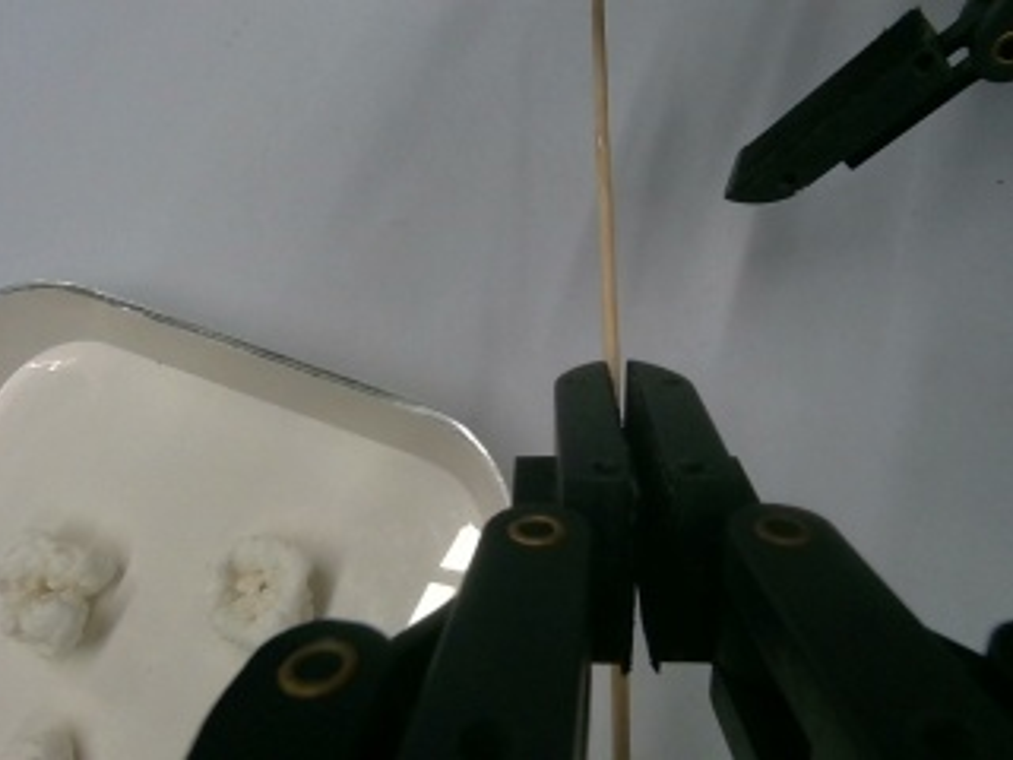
<question>Give your best guess for how wide the little white puffy lumps at (55, 577) is. Reply in plain English.</question>
<answer>Measured across, the little white puffy lumps at (55, 577) comes to 2.2 cm.</answer>
<question>Can you tell how far the little white puffy lumps at (55, 577) is from the camera? Reply in plain English.</question>
<answer>The camera's distance to the little white puffy lumps at (55, 577) comes out to 14.4 cm.</answer>
